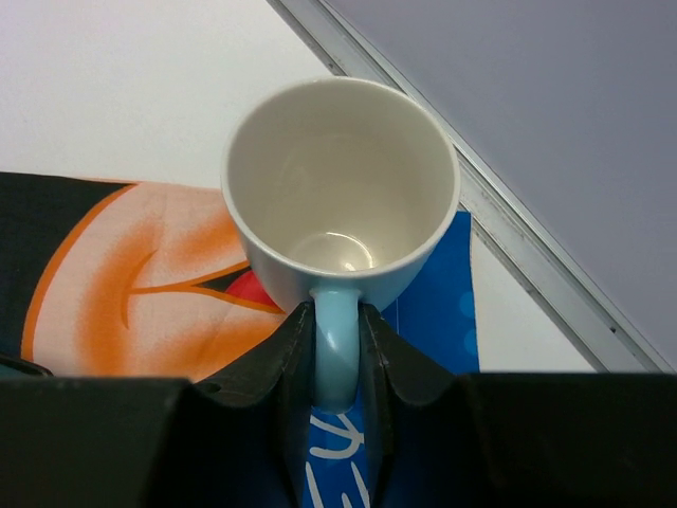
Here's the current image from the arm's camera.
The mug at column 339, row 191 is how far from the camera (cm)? 19.0
